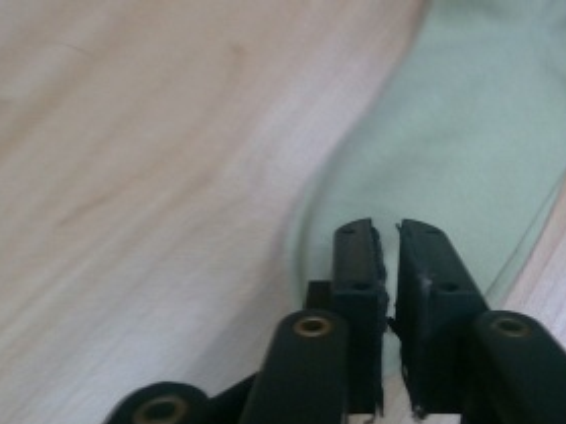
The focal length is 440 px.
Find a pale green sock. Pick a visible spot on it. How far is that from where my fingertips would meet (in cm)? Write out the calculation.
Where the fingertips would meet: pixel (382, 273), depth ≈ 11.4 cm
Pale green sock: pixel (520, 72), depth ≈ 17.4 cm
Forward = object depth - fingertip depth = 17.4 - 11.4 = 6.0 cm
Right of the fingertips ≈ 6.0 cm
Down from the fingertips ≈ -7.6 cm
Total distance = sqrt(forward^2 + right^2 + down^2) = sqrt(6.0^2 + 6.0^2 + (-7.6)^2) = 11.4 cm
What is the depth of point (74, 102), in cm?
17.6
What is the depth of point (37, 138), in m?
0.171
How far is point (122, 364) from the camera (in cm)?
14.4
